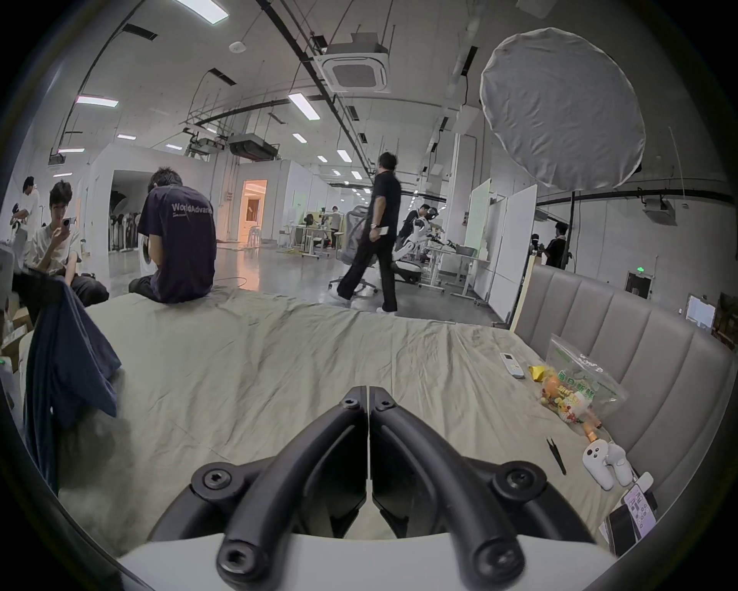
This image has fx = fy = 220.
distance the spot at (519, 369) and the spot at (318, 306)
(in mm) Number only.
820
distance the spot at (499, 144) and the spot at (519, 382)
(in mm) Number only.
7129
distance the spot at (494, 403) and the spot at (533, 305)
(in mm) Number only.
573
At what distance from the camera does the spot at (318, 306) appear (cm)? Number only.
93.6
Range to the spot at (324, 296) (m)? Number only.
2.731
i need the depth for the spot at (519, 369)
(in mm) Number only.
574
